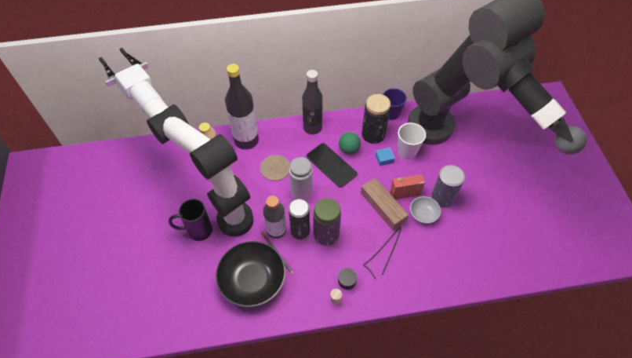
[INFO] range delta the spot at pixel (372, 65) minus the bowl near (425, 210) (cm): 48
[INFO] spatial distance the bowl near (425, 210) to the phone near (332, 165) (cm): 30
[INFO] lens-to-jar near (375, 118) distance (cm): 142
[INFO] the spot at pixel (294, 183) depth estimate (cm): 134
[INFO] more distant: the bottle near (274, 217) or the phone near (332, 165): phone
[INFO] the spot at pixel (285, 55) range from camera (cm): 176
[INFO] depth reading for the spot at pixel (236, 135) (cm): 146
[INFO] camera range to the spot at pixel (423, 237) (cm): 136
